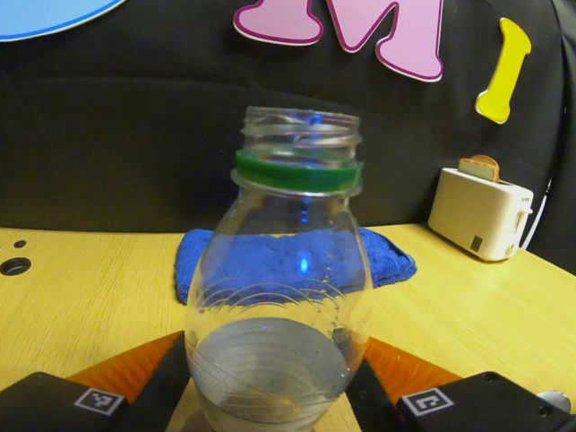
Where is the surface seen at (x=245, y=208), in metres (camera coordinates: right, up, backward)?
(-0.014, 0.003, -0.092)

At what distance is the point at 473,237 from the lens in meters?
0.463

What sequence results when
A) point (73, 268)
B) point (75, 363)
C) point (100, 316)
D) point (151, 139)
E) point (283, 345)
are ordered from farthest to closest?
point (151, 139) > point (73, 268) > point (100, 316) > point (75, 363) > point (283, 345)

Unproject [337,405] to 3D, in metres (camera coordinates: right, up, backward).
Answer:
(0.041, -0.162, -0.170)

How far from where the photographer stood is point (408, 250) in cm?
46.7

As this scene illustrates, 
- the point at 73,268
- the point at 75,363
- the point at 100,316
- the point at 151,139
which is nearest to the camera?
the point at 75,363

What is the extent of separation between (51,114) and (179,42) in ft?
0.650

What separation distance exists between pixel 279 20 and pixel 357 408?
16.47 inches

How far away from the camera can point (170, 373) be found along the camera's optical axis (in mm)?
99

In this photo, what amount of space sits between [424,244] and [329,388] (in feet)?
1.582

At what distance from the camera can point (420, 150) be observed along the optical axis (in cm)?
48.4

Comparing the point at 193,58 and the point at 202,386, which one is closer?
the point at 202,386

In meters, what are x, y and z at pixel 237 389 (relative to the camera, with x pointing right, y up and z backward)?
(-0.017, -0.074, -0.088)

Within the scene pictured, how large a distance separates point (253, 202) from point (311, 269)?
0.030m

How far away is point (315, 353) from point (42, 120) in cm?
41.4

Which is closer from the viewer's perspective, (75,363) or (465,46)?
(75,363)

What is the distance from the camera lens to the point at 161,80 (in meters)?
0.287

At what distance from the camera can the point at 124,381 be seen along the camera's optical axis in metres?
0.082

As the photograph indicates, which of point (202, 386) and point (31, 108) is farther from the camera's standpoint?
point (31, 108)

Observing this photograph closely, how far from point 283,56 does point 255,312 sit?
1.162ft

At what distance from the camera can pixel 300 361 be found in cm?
8.9

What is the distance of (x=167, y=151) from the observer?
0.341 meters

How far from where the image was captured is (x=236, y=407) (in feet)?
0.290
